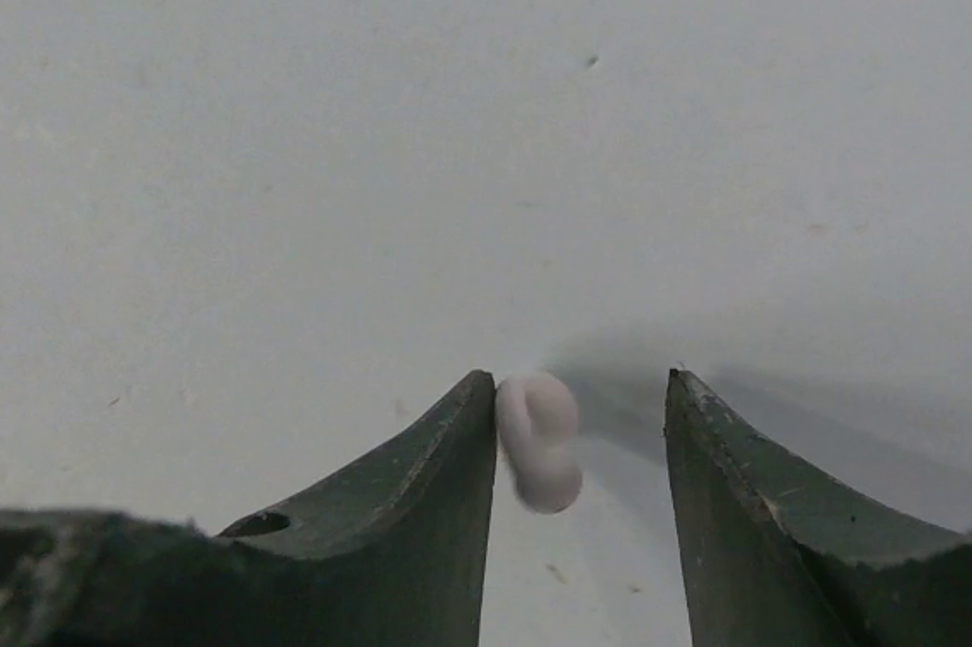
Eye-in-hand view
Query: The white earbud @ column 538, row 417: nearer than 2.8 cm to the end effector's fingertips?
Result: Yes
